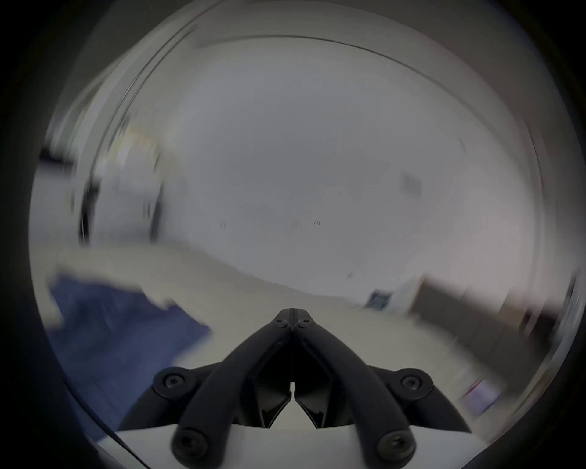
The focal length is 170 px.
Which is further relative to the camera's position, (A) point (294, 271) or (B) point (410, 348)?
(A) point (294, 271)

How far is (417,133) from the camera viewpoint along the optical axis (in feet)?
3.761

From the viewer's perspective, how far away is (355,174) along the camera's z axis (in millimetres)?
1164

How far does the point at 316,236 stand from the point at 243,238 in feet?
1.658

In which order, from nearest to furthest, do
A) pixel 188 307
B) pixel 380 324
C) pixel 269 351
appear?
pixel 269 351, pixel 188 307, pixel 380 324

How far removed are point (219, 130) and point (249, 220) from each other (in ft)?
2.580

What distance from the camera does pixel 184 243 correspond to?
3.830 feet

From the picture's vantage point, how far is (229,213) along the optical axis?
3.830 ft

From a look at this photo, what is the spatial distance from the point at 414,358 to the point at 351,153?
4.276ft

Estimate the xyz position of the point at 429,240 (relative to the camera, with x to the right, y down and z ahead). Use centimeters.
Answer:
(116.8, 4.4, 119.3)

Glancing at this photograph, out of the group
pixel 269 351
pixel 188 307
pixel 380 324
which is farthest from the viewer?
pixel 380 324

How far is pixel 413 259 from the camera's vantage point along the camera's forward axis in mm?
1197

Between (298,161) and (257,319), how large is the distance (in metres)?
1.026

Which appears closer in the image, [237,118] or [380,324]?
[380,324]

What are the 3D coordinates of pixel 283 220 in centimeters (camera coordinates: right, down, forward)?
(-6.7, -9.8, 117.4)

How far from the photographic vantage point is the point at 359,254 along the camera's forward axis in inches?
46.81

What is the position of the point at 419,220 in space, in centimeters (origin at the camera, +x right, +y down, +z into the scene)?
(103.4, -12.1, 118.4)

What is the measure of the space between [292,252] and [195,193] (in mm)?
860

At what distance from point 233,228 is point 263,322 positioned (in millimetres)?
766

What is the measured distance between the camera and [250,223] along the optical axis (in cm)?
117.1

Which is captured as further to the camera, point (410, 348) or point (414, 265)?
point (414, 265)

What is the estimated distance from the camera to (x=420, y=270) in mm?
1143

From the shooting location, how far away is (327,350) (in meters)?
0.065
